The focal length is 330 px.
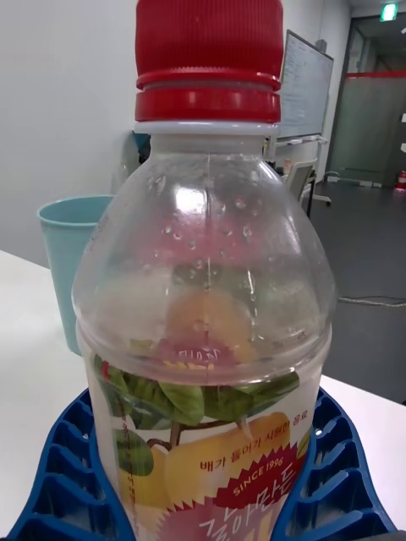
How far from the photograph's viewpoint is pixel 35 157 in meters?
1.538

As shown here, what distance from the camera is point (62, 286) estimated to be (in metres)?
0.471

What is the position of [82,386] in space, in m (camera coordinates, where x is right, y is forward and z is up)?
(-0.164, 0.462, -0.159)

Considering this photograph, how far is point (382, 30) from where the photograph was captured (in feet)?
17.521

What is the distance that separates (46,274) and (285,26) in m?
3.993

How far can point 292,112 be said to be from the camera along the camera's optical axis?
3.392 m

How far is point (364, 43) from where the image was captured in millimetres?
5574

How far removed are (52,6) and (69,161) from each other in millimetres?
651

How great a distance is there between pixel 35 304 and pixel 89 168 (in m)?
1.353

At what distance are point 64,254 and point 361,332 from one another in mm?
1979

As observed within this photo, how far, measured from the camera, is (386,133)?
18.201 ft

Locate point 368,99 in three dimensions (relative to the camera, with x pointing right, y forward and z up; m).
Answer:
(2.933, 5.698, 3.026)

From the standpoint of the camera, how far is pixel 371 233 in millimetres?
3658

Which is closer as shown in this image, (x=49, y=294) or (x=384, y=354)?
(x=49, y=294)

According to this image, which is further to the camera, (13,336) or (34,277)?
(34,277)

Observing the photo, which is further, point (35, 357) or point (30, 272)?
point (30, 272)

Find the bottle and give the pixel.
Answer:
[204, 321]

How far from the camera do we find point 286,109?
10.641 ft
